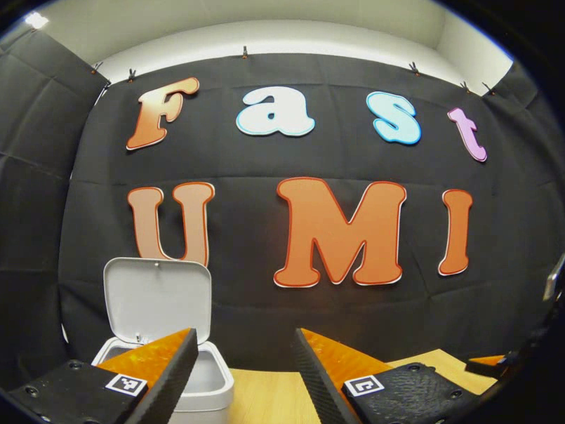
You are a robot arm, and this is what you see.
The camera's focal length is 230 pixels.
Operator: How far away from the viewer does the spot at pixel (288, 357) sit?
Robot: 58.1 cm
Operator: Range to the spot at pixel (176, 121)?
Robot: 68.5 cm
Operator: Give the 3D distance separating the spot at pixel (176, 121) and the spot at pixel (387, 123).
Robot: 72.0 cm
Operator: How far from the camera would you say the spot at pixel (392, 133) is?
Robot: 62.1 cm
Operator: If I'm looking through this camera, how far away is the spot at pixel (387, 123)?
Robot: 62.7 cm
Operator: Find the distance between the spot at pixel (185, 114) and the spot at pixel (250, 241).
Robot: 56.3 cm
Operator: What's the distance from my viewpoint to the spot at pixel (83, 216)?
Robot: 56.8 cm
